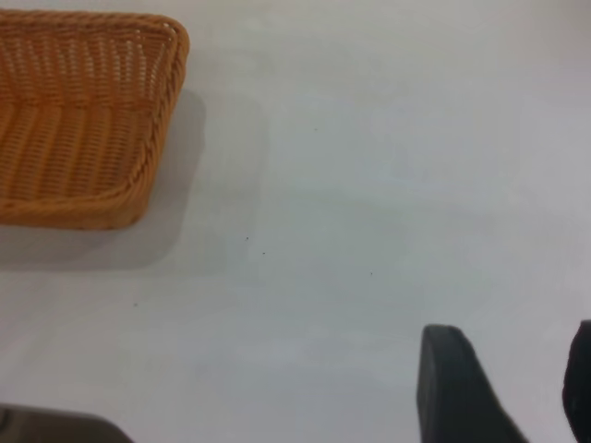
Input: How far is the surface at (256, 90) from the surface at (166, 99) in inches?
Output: 5.6 in.
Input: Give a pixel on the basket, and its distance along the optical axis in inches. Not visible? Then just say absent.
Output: (88, 110), 20.8 in
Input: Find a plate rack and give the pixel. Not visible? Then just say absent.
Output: absent
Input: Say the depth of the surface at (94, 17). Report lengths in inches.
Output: 18.9 in.
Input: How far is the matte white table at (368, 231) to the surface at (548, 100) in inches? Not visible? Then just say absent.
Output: 9.7 in.
